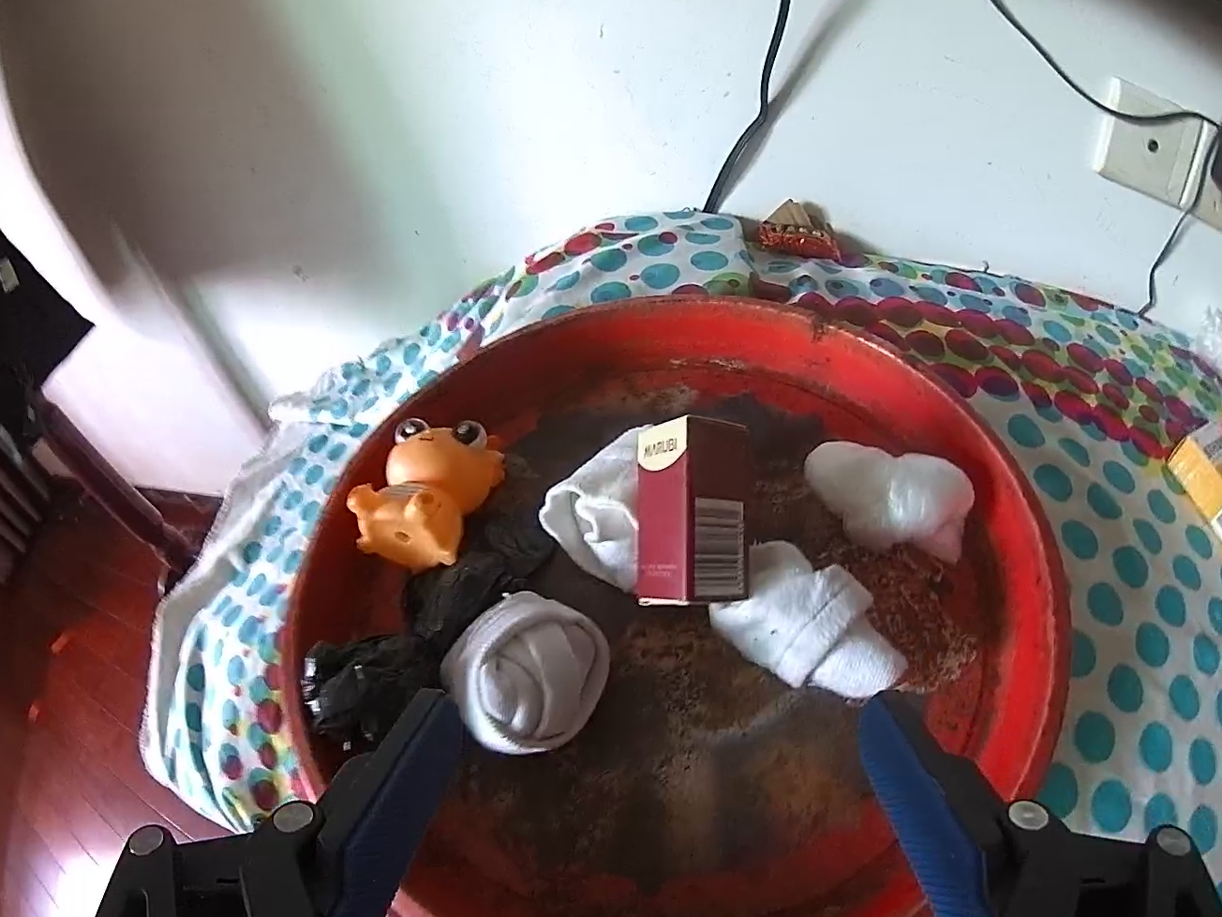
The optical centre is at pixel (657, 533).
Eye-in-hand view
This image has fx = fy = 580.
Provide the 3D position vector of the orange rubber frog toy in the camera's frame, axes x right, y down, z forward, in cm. (-9.6, -3.0, 23.9)
